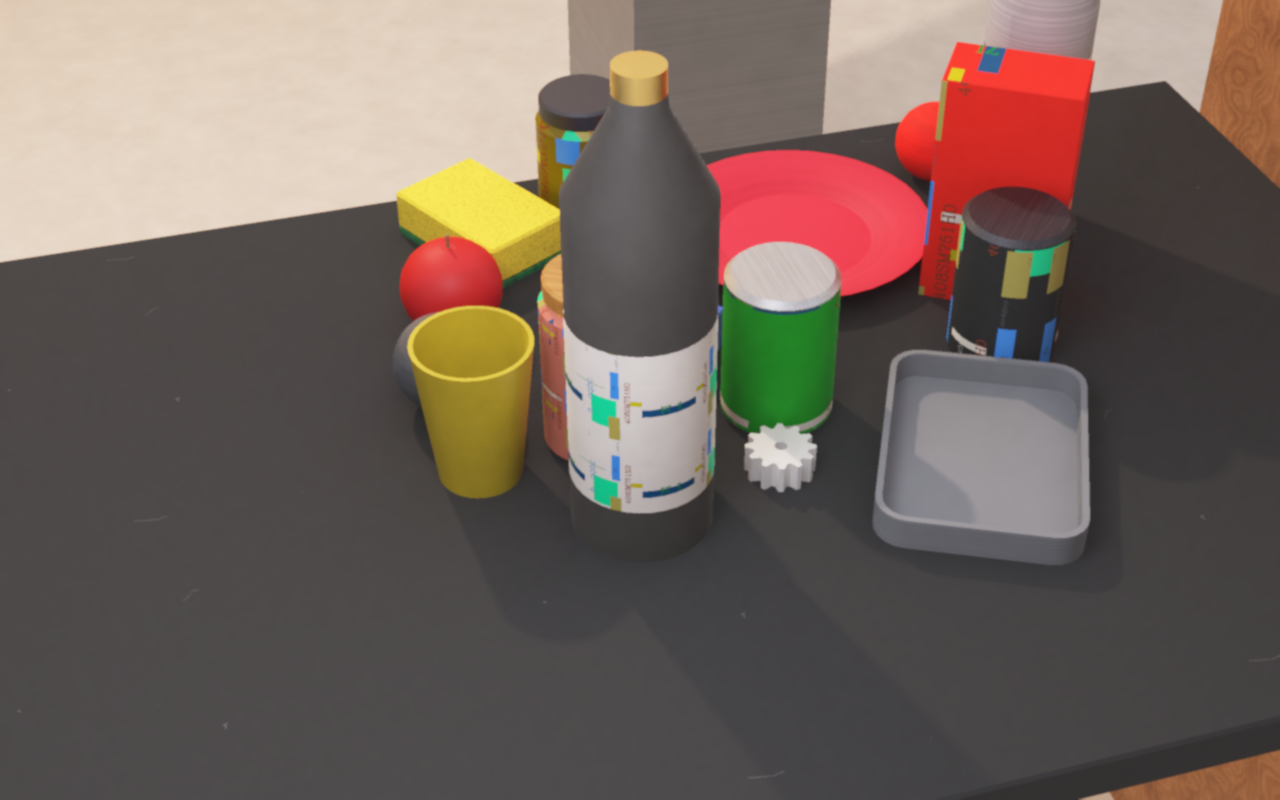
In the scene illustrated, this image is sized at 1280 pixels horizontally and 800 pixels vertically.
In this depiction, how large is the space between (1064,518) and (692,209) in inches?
13.10

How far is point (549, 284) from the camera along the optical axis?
3.621ft

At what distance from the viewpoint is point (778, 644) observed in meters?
1.047

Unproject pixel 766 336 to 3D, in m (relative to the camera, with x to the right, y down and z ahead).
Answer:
(0.079, -0.039, 1.136)

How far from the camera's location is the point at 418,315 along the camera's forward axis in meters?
1.250

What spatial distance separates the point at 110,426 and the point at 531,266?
322 millimetres

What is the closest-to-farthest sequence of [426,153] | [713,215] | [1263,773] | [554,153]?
[713,215] → [554,153] → [1263,773] → [426,153]

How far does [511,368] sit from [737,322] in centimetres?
15.3

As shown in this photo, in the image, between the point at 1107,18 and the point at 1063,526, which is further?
the point at 1107,18

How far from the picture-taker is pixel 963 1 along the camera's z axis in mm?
3567

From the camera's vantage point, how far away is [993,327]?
3.984ft

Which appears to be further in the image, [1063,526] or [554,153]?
[554,153]

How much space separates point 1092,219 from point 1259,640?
44.2cm

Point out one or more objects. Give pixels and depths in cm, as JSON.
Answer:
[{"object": "can", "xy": [1010, 274], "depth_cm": 118.5}, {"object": "tray", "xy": [984, 458], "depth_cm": 117.0}]

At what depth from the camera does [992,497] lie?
1.140 metres

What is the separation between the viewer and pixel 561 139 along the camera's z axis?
1322 millimetres

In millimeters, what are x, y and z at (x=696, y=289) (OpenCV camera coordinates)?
(31, -60, 991)

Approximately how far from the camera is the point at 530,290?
1.324 m
